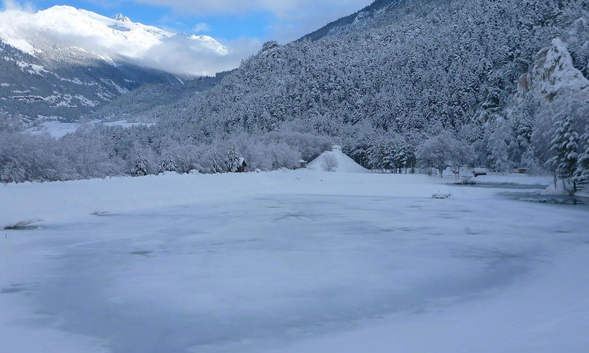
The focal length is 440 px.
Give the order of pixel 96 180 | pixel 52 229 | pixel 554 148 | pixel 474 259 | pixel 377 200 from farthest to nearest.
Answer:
pixel 554 148, pixel 377 200, pixel 96 180, pixel 52 229, pixel 474 259

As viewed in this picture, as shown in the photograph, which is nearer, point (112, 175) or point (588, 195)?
point (588, 195)

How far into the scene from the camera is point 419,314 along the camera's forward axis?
6.48 m

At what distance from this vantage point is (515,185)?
55542mm

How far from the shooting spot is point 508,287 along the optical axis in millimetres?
7934

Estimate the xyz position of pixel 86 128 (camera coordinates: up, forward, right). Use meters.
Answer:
(6.86, 64.63, -29.43)

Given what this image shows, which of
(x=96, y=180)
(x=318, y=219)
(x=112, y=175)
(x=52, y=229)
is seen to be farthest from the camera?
(x=112, y=175)

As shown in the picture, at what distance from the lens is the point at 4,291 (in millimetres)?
7820

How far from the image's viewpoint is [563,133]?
121 feet

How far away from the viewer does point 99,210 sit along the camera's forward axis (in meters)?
19.9

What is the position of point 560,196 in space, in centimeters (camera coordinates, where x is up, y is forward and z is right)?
(-167, 3443, 2167)

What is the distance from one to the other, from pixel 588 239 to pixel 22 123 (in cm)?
4017

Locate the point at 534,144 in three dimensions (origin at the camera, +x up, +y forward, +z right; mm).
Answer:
(4702, 62427, 35382)

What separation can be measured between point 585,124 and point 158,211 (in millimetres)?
38065

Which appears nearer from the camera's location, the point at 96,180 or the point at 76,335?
the point at 76,335

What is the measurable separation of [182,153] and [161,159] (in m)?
8.47

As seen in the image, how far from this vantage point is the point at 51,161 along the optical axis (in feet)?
122

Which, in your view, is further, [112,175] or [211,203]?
[112,175]

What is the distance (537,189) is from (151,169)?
5350cm

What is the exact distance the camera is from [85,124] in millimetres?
67567

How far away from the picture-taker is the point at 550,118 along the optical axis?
54.9 meters

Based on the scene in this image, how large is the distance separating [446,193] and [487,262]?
27385 mm

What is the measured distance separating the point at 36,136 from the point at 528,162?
67.5 meters
